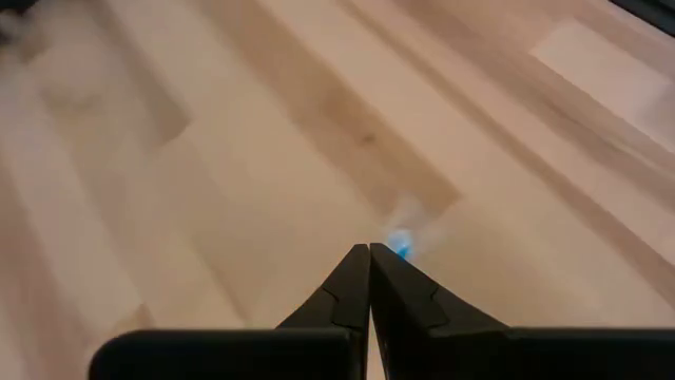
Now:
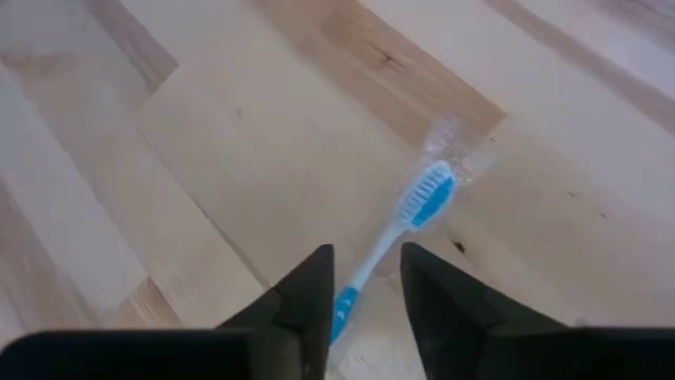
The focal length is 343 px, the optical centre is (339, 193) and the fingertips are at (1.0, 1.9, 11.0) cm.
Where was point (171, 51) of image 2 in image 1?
[188, 108]
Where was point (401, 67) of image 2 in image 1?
[381, 146]
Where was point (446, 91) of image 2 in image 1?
[415, 171]
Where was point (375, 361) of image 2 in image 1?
out of view
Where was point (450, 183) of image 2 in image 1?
[408, 248]
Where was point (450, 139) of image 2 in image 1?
[413, 212]
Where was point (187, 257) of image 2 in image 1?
[179, 288]
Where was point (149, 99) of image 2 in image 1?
[162, 147]
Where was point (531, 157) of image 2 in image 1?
[477, 235]
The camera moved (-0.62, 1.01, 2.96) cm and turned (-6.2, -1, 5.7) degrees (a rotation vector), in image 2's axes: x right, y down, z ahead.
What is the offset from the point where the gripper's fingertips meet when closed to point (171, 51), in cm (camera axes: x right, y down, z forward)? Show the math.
Match in image 1: (188, 108)
Lens distortion: small
Corrected for the turn = (188, 108) rotated by (6.2, 1, -5.7) degrees = (181, 84)
Shift in y = 84 − 51 = 33 px
Pixels from centre = 84 − 193 = -109 px
Depth = (focal length × move down − pixels from centre × move ahead) ÷ shift = (343 × 1.01 − (-109) × 2.96) ÷ 33 = (346.43 − (-322.64)) ÷ 33 = 669.07 ÷ 33 = 20.3 cm
Right of the camera ≈ -10.1 cm
Down from the camera ≈ -8.5 cm
Offset = (right, down, depth) − fingertips = (-10.1, -8.5, 20.3) − (1.0, 1.9, 11.0) = (-11.1, -10.4, 9.3) cm
Between the fingers? no
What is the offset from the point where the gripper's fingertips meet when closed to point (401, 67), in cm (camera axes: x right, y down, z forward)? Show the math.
Match in image 1: (381, 146)
Lens distortion: small
Corrected for the turn = (381, 146) rotated by (6.2, 1, -5.7) degrees = (381, 103)
Shift in y = 103 − 67 = 36 px
Pixels from centre = 103 − 193 = -90 px
Depth = (focal length × move down − pixels from centre × move ahead) ÷ shift = (343 × 1.01 − (-90) × 2.96) ÷ 36 = (346.43 − (-266.4)) ÷ 36 = 612.83 ÷ 36 = 17.0 cm
Right of the camera = (x − centre x) × depth ÷ focal length = (401 − 339) × 17.0 ÷ 343 = 3.1 cm
Down from the camera = (y − centre y) × depth ÷ focal length = (67 − 193) × 17.0 ÷ 343 = -6.2 cm
Offset = (right, down, depth) − fingertips = (3.1, -6.2, 17.0) − (1.0, 1.9, 11.0) = (2.1, -8.1, 6.0) cm
Between the fingers? no
